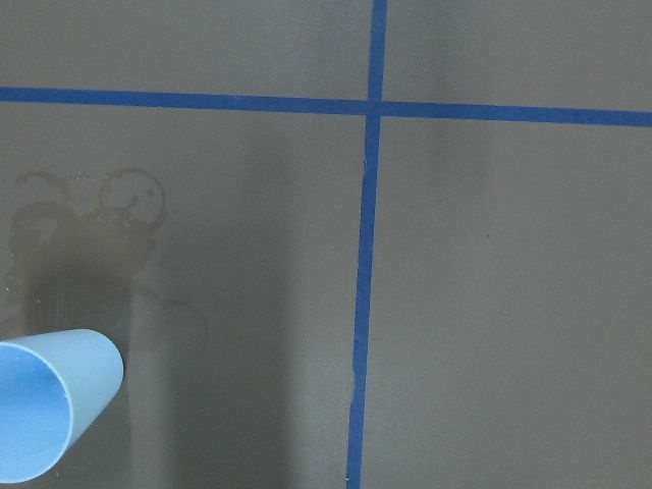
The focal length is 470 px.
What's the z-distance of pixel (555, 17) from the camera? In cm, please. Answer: 31.7 cm.
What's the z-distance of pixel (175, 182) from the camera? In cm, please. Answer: 32.8 cm.
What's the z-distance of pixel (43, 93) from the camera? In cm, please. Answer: 32.8 cm.
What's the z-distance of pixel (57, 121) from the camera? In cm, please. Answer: 32.8 cm.
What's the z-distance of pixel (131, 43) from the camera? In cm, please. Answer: 32.5 cm.
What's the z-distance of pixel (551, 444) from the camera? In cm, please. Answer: 33.1 cm.
